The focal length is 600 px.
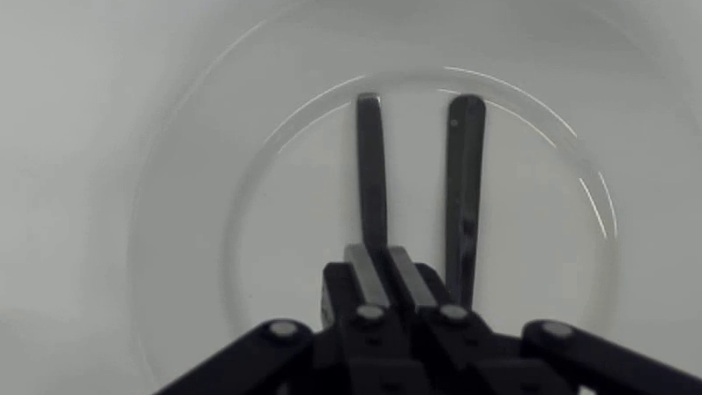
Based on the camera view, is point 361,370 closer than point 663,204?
Yes

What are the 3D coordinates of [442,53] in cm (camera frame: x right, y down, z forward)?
(3.8, -6.1, 26.9)

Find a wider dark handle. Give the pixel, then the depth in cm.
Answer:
[465,178], 27.6 cm

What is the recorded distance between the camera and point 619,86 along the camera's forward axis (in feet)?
0.893

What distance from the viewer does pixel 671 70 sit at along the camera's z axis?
0.298 m

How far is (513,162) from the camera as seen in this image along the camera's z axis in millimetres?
282

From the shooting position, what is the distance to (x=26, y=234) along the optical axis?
268 millimetres

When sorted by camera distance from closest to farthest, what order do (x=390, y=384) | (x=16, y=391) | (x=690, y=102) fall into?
1. (x=390, y=384)
2. (x=16, y=391)
3. (x=690, y=102)

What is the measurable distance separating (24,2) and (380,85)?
0.167m

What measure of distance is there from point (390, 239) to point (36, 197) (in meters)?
0.167

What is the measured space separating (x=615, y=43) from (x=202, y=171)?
177mm

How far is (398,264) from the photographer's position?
0.515 feet

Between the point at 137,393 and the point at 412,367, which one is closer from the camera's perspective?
the point at 412,367

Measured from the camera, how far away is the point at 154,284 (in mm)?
253

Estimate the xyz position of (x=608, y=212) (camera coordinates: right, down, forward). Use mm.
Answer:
(111, 7, 286)

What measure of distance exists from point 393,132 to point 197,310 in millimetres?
118

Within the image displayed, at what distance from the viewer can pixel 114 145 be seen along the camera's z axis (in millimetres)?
270

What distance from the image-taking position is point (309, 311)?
277 millimetres
